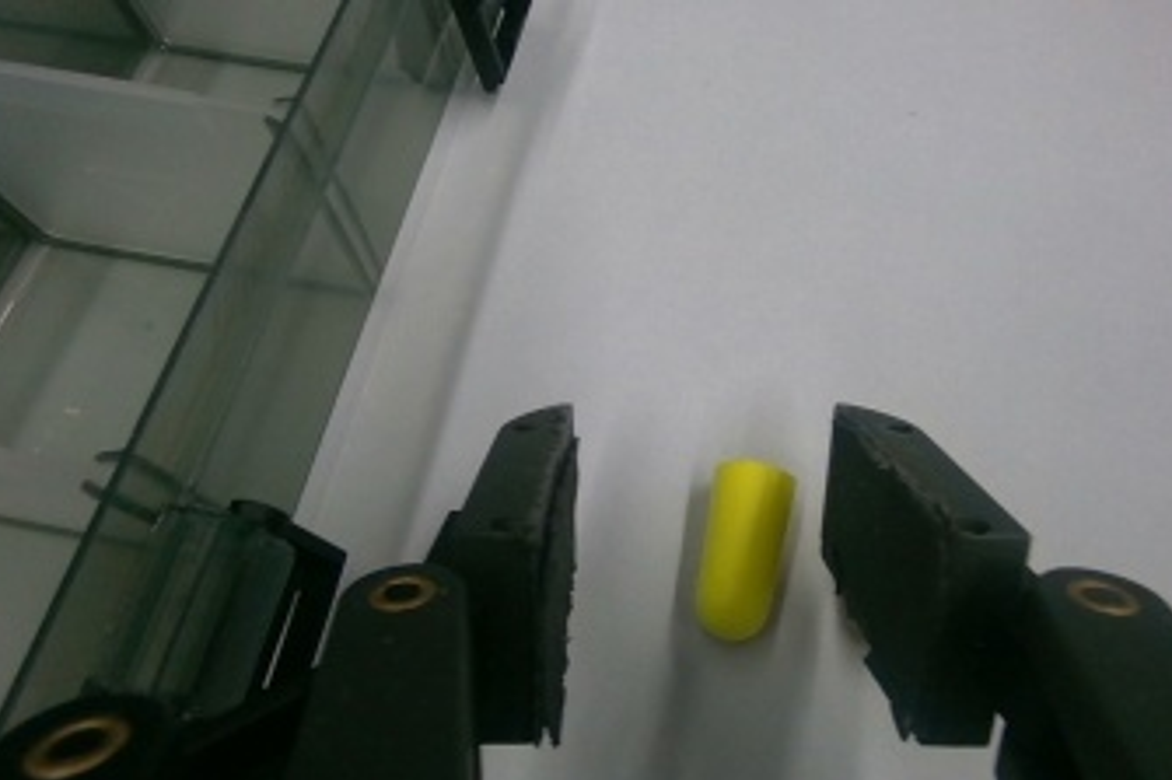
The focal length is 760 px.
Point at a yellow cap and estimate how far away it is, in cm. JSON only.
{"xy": [746, 501], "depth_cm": 11.1}
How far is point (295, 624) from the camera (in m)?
0.10
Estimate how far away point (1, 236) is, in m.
0.13
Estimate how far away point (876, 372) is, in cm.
13.3
